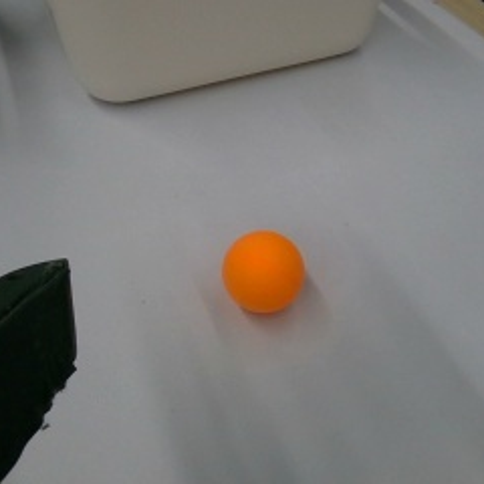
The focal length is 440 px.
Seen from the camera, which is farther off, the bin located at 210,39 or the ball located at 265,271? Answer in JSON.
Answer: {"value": "bin"}
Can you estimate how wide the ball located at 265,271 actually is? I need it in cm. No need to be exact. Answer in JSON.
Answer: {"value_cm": 4}
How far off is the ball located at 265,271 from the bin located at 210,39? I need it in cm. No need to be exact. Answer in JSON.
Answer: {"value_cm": 18}
